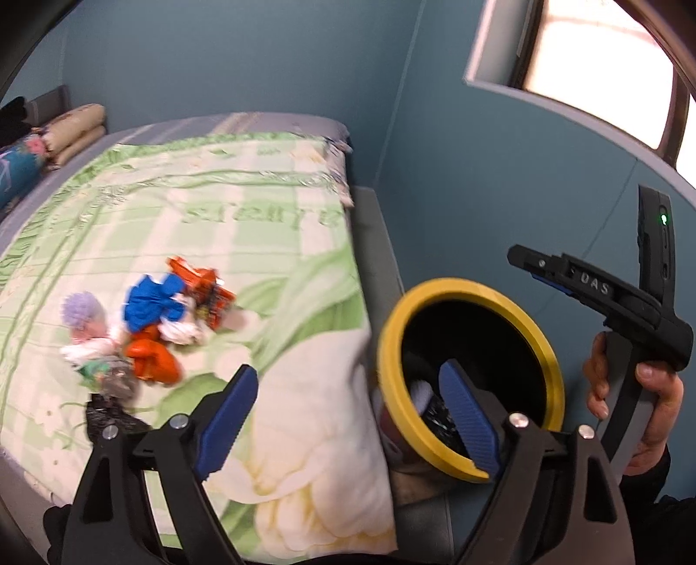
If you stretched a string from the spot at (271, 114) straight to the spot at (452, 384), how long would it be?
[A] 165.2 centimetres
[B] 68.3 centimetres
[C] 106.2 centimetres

[A]

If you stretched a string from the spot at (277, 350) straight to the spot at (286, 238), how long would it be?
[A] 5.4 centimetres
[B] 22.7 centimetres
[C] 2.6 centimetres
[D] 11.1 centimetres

[B]

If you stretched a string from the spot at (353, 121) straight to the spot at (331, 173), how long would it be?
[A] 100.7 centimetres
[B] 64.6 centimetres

[A]

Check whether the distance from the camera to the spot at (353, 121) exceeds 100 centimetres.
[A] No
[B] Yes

[B]

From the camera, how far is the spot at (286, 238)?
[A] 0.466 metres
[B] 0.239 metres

[A]

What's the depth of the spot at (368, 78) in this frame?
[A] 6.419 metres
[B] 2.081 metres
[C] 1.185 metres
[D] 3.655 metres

[C]

